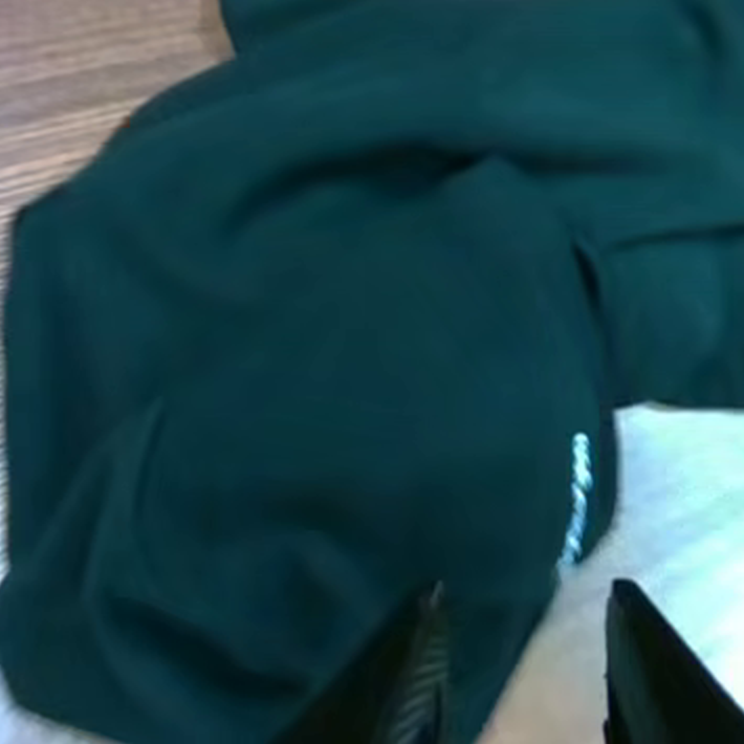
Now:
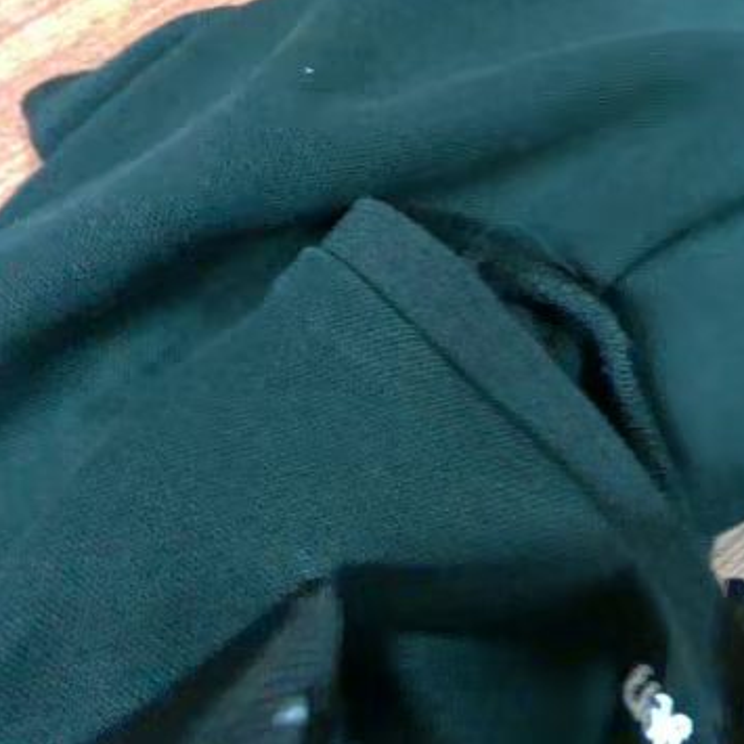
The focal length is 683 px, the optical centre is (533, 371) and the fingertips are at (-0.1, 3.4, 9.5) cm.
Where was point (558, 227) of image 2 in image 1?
[583, 212]
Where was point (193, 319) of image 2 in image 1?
[375, 186]
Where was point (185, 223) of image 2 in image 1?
[392, 135]
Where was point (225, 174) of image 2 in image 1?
[421, 117]
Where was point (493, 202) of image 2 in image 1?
[554, 184]
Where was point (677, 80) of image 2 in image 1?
[663, 157]
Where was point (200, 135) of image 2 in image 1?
[408, 88]
